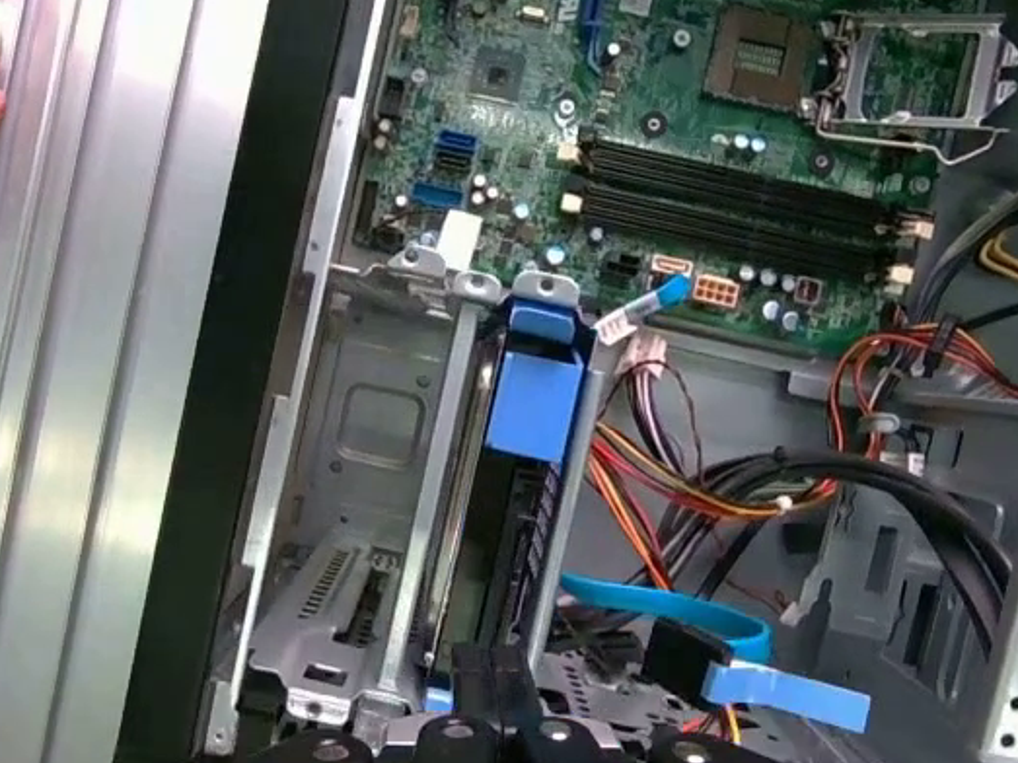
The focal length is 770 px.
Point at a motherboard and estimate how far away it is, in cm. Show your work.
Position in the image: (625, 84)
Edge pixels: (390, 54), (948, 133)
Size in pixels = √((948 - 390)² + (133 - 54)²) = 564 px
Physical size ≈ 24.1 cm
Distance = focal length · physical size / size in pixels = 770 · 24.1 / 564 = 32.9 cm
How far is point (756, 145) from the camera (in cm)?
32.7
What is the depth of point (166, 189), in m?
0.364
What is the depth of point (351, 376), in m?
0.359
